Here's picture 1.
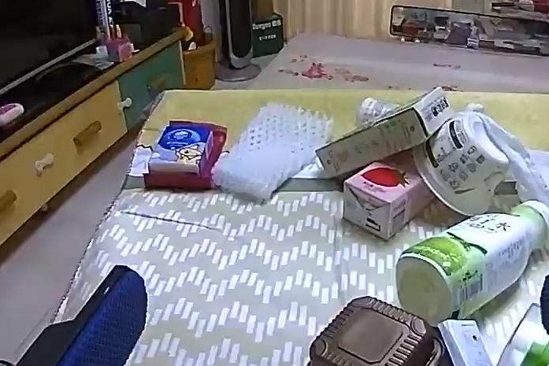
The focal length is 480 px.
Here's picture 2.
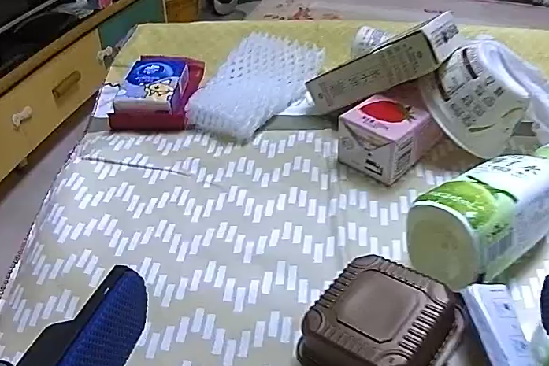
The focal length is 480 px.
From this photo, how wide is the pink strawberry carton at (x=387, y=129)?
The estimated width of the pink strawberry carton at (x=387, y=129) is 6.5 cm.
